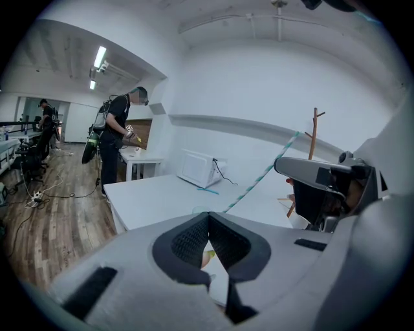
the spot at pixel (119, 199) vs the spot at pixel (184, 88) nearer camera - the spot at pixel (119, 199)
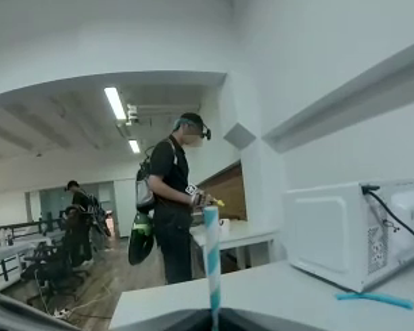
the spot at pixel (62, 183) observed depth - 184.3 inches
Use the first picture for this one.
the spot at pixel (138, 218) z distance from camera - 11.6 inches
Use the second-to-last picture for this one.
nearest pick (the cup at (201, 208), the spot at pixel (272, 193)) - the cup at (201, 208)
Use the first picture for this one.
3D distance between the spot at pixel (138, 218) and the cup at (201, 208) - 9.6 inches
